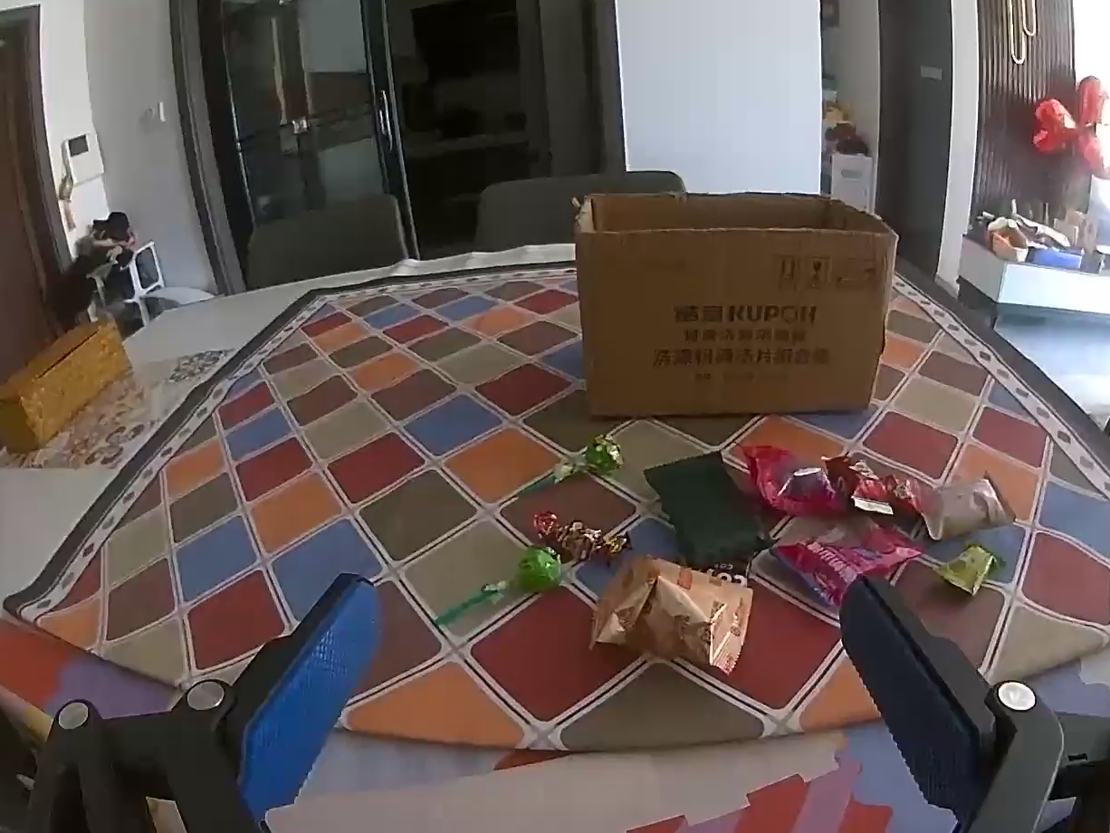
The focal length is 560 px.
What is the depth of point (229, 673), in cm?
24.4
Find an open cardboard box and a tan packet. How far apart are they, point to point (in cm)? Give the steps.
Open cardboard box: pixel (731, 303), depth ≈ 37.6 cm
Tan packet: pixel (676, 616), depth ≈ 23.9 cm
Gap across the image ≈ 17.8 cm
Depth gap = 37.6 - 23.9 = 13.7 cm
Distance = √(gap across the image² + depth gap²) = √(17.8² + 13.7²) = 22.5 cm
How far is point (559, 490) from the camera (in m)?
0.374
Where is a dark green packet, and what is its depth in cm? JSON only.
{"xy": [699, 512], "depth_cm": 31.9}
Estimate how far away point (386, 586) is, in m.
0.306
